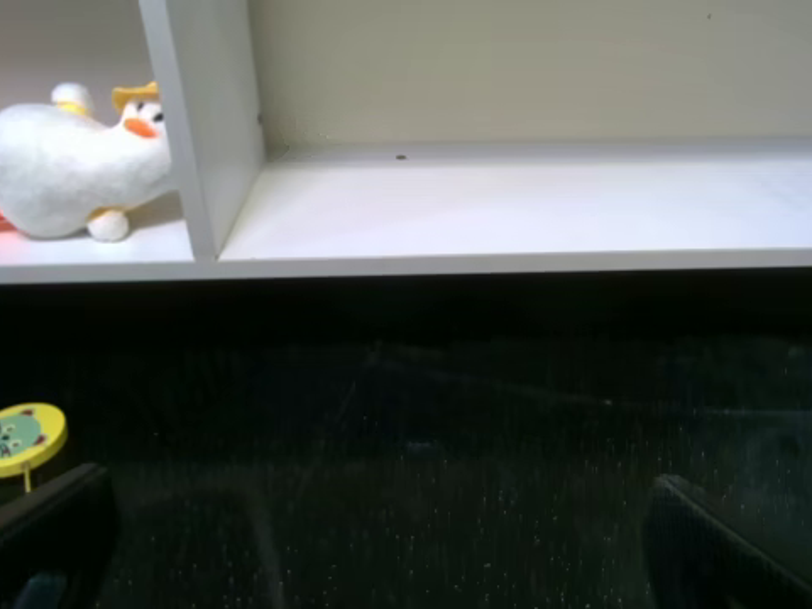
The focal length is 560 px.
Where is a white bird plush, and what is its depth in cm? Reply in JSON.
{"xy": [71, 170], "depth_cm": 31.1}
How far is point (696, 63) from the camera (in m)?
0.426
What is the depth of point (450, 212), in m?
0.354
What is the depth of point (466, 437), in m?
0.308
